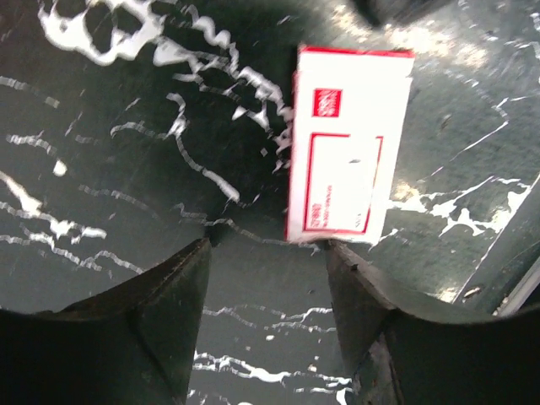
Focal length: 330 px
Query: Can you see if the red-and-white box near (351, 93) is left of the fingertips? Write 1 for yes and 0 for no.
Result: 0
Query: Report the distance the red-and-white box lies ahead of the fingertips along the gripper's heading. Answer in a sentence.
Result: The forward offset of the red-and-white box from the gripper's fingertips along the tool axis is 0.021 metres.
